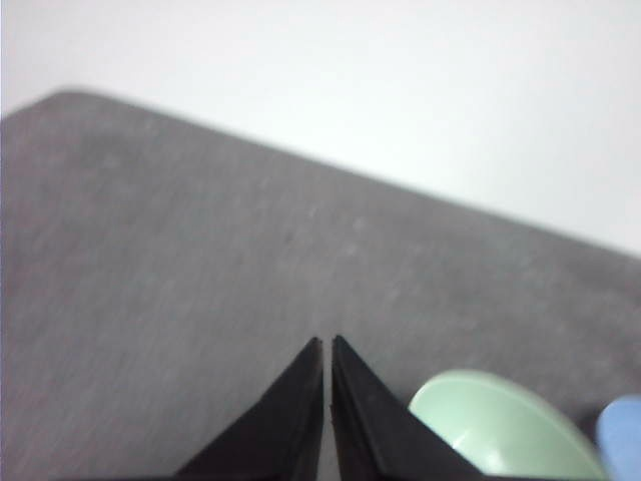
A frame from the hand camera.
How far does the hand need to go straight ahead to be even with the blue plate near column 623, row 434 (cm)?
20.3cm
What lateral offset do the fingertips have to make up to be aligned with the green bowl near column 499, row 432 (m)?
0.121m right
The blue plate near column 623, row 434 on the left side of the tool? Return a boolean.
False
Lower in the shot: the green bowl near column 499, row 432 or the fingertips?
The green bowl near column 499, row 432
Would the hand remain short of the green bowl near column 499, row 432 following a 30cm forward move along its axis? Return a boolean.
False
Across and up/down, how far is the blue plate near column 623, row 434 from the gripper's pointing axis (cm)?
25.3cm right and 22.2cm down
